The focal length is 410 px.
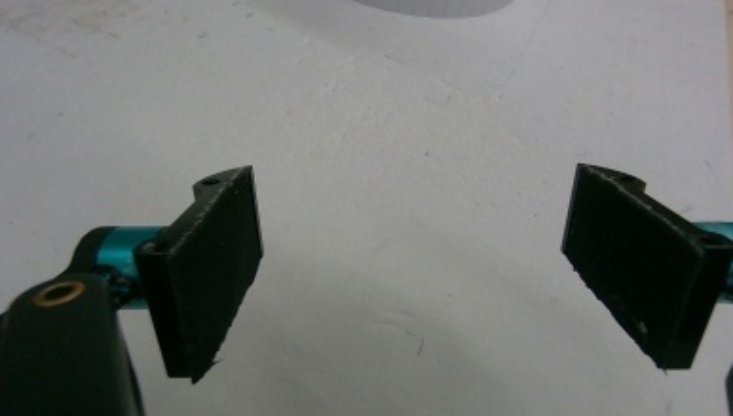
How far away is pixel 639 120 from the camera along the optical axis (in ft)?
0.697

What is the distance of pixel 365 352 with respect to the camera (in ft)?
0.414

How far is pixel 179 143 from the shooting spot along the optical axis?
0.171 metres

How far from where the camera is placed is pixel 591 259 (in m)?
0.096

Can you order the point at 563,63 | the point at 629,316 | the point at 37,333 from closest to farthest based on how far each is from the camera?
the point at 37,333 < the point at 629,316 < the point at 563,63

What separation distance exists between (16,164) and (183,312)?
136 millimetres

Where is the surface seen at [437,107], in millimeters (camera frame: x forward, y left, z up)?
(202, -35, 49)

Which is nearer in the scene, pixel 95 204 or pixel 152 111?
pixel 95 204

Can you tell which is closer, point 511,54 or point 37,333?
point 37,333

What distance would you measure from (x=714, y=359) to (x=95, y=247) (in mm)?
182

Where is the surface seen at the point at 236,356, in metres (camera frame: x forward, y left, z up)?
(0.123, 0.038, -0.044)

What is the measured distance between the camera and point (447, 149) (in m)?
0.185

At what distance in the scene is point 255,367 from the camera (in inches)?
4.77

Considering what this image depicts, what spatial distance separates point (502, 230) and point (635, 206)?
0.077 m

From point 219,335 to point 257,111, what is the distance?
12.6cm

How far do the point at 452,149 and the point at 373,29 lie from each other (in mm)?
102

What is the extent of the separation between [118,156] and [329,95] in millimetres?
93

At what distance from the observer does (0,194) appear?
0.149 metres

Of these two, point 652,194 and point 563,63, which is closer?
point 652,194

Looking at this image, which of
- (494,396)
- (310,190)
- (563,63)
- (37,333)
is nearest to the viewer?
(37,333)

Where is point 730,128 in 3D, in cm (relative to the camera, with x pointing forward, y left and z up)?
(21.5, -19.6, 4.3)

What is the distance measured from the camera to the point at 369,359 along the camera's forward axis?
125mm

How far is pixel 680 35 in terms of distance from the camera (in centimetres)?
28.2
